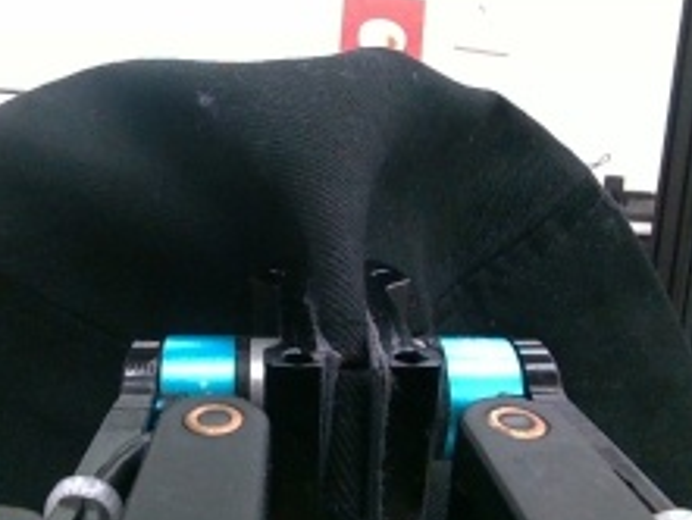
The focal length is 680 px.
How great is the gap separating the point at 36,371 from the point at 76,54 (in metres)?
2.822

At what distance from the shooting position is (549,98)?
3.646 m

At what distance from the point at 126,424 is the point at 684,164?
1428mm

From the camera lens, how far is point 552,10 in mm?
3565

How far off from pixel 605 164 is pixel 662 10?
33.21 inches

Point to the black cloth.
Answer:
[361, 380]

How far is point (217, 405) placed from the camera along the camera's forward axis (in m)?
0.075

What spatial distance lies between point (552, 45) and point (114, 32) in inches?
85.20

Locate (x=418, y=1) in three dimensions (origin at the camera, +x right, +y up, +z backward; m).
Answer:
(0.321, 1.199, -3.269)

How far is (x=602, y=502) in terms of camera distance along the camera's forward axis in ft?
0.210

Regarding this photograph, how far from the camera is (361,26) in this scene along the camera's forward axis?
316.9 cm

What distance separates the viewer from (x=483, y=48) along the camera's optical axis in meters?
3.445

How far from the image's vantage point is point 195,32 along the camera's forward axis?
2.831 m

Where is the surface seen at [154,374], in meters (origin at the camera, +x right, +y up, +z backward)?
(-0.025, -0.015, -0.087)

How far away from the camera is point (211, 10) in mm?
2841
